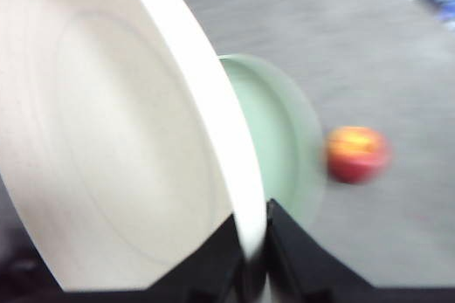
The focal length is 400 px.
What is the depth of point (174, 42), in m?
0.09
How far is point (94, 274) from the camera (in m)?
0.20
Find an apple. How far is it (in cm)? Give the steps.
Pixel: (358, 151)
Endpoints: (358, 127), (358, 182)
Size in the image = 182 - 127 = 55 px
Physical size ≈ 7.2 cm
Depth = focal length · physical size / size in the image = 400 · 7.2 / 55 = 52.4 cm
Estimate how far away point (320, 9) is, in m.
0.78
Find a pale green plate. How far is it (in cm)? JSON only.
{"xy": [282, 120], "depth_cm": 36.9}
